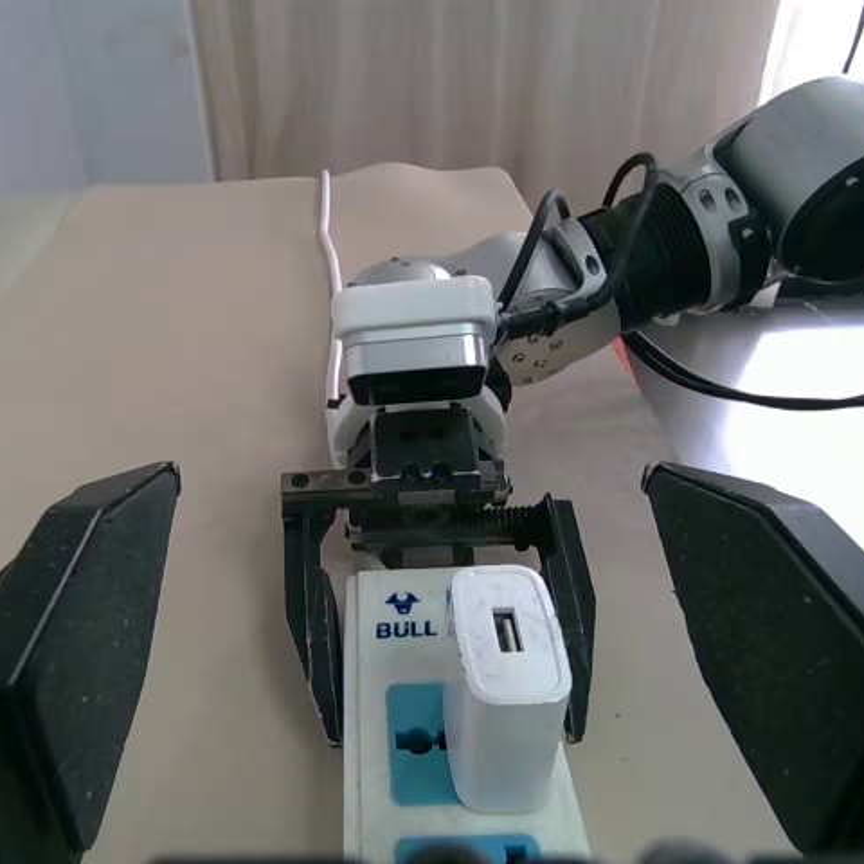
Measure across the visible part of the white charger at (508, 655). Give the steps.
Real span ≈ 6.1 cm
Edge pixels: (508, 567), (508, 810)
Apparent span = 810 - 567 = 243 px
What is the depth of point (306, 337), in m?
0.438
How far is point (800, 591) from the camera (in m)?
0.069
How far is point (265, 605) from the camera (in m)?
0.274
